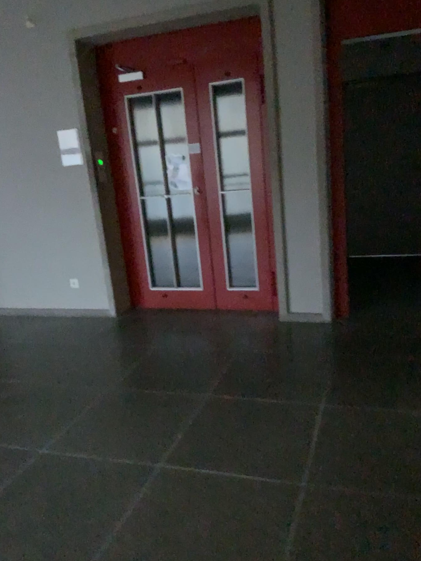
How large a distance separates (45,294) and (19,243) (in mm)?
558

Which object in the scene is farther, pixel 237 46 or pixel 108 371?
pixel 237 46

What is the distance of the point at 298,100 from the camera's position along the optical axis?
3.66 meters

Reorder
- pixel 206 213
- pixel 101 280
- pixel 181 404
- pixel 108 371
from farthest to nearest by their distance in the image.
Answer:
1. pixel 101 280
2. pixel 206 213
3. pixel 108 371
4. pixel 181 404

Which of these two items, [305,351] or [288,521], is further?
[305,351]

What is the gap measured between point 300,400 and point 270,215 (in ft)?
5.91

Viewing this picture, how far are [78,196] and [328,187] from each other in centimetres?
222

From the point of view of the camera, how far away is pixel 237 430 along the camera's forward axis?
102 inches

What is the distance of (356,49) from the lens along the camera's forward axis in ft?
12.4

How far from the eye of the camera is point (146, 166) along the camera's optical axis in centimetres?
452

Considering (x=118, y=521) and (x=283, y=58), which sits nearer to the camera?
(x=118, y=521)

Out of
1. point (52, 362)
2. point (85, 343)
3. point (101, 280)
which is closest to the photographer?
point (52, 362)

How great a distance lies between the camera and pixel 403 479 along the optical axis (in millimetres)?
2109

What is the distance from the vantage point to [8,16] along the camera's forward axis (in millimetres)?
4279

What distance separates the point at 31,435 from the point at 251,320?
2066mm

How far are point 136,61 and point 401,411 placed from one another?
343 centimetres

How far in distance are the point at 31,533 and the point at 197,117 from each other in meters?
3.28

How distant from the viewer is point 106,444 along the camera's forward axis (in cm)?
257

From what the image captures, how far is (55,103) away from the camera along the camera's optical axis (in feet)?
14.3

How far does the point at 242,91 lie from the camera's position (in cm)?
401

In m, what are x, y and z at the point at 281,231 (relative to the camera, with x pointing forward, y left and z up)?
(3.98, -0.57, 0.39)

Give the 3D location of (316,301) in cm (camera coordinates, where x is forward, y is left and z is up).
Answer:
(402, -86, -17)

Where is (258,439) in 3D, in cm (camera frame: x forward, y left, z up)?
(249, -24, -79)
